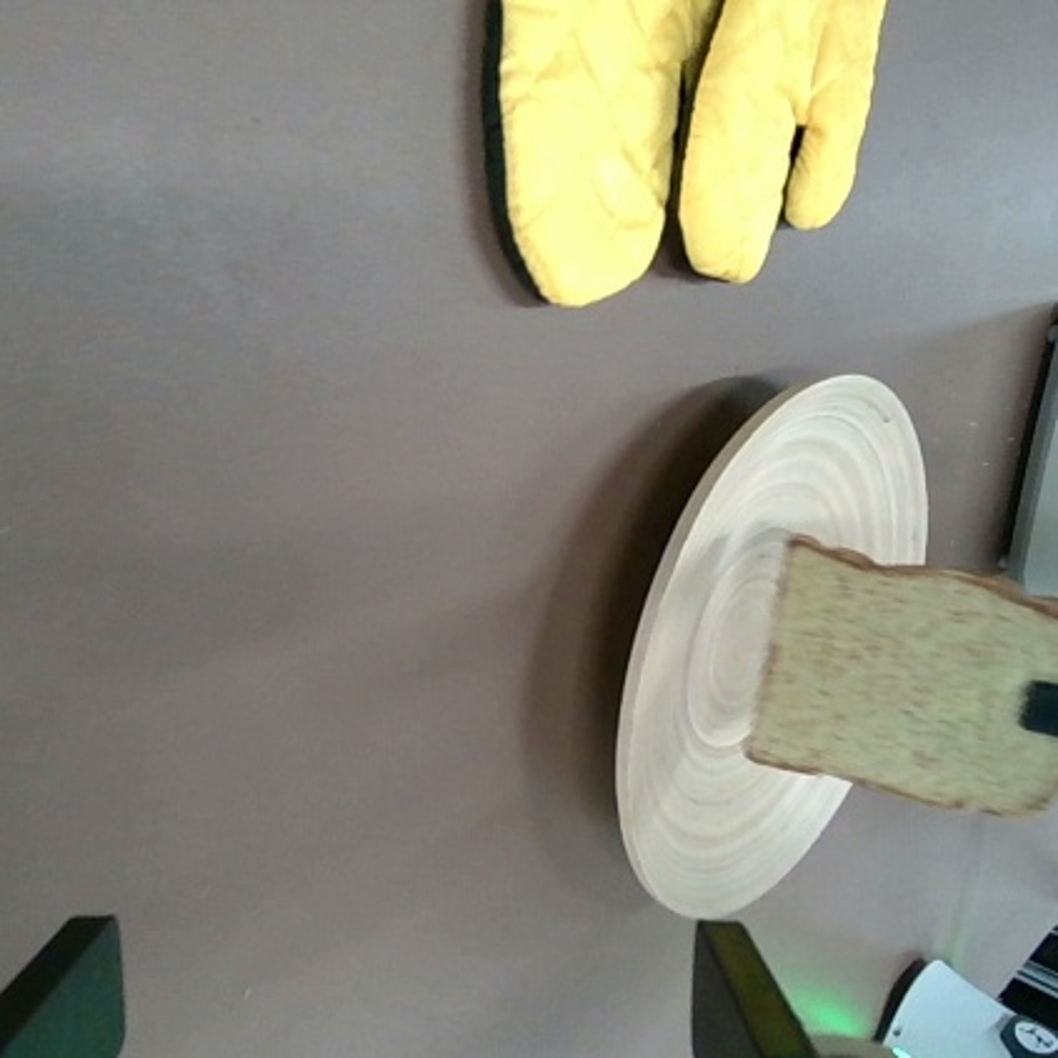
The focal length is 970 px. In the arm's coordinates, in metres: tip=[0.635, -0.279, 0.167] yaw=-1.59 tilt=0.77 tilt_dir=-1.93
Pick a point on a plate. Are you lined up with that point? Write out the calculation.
Plate: pixel (734, 604)
Going straight down, the gripper lands at: (38, 693)
Offset right in the image ≈ 0.355 m
Offset up in the image ≈ -0.053 m (as if seen from straight overhead; perspective puts the point's pixel above the landing spot)
Image right, in the arm's axes = (cos(yaw), sin(yaw)) = (cos(-1.59), sin(-1.59)) = (-0.019, -1.000)
Image up, in the arm's axes = (-sin(yaw), cos(yaw)) = (1.000, -0.019)
Move = offset right × image right + offset up × image up = 0.355 × (-0.019, -1.000) + (-0.053) × (1.000, -0.019) = (-0.060, -0.354) m
Target = tip + move = (0.635, -0.279) + (-0.060, -0.354) = (0.575, -0.633) m
Length of the move = √((-0.060)² + (-0.354)²) = 0.359 m
Lined up (within 0.02 m)? 0.359 ≥ 0.02, so no
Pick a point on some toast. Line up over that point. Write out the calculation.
Toast: pixel (909, 711)
Going straight down, the gripper lands at: (38, 693)
Offset right in the image ≈ 0.357 m
Offset up in the image ≈ -0.085 m
Image right, in the arm's axes = (cos(yaw), sin(yaw)) = (cos(-1.59), sin(-1.59)) = (-0.019, -1.000)
Image up, in the arm's axes = (-sin(yaw), cos(yaw)) = (1.000, -0.019)
Move = offset right × image right + offset up × image up = 0.357 × (-0.019, -1.000) + (-0.085) × (1.000, -0.019) = (-0.092, -0.355) m
Target = tip + move = (0.635, -0.279) + (-0.092, -0.355) = (0.543, -0.634) m
Length of the move = √((-0.092)² + (-0.355)²) = 0.367 m
Lined up before moving (within 0.02 m)? 0.367 ≥ 0.02, so no
